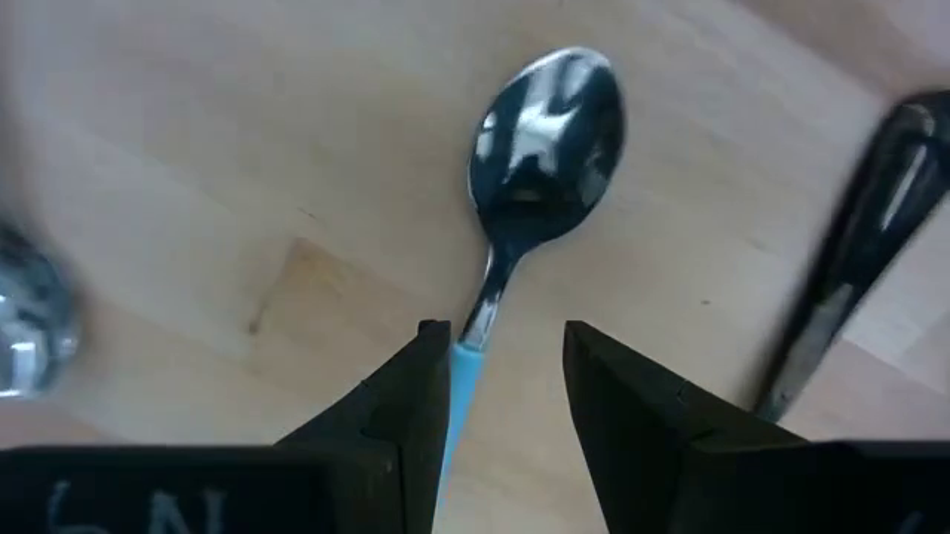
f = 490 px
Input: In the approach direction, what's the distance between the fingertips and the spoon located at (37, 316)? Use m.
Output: 0.015 meters
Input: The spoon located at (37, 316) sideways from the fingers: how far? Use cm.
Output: left 12.2 centimeters
